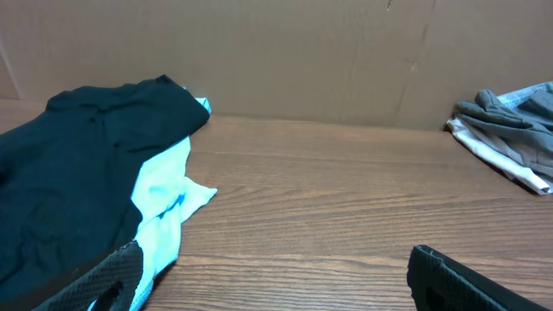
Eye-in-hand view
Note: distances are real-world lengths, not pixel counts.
Measure the point at (191, 82) to the point at (473, 78), straight line. Use a full sentence.
The segment joining the point at (191, 82) and the point at (473, 78) has a length of 25.1 inches.
How far is the point at (136, 280) from where the picture was taken? Tell me briefly.
The scene depth at the point at (136, 280) is 3.6 inches.
depth of the point at (473, 78)
Tell me briefly.
The depth of the point at (473, 78) is 25.4 inches.
depth of the point at (191, 82)
Use a full sentence.
The image puts the point at (191, 82) at a depth of 22.6 inches.
delta depth the point at (473, 138) vs the point at (206, 242)? Use a full sentence.
Compared with the point at (206, 242), the point at (473, 138) is farther from the lens by 11.9 inches.
What is the distance between the camera and the point at (410, 47)? Use a full sentence.
The estimated depth of the point at (410, 47) from the camera is 23.2 inches.
What is the depth value of the point at (353, 232)? Tell me briefly.
The point at (353, 232) is at a depth of 13.7 inches.
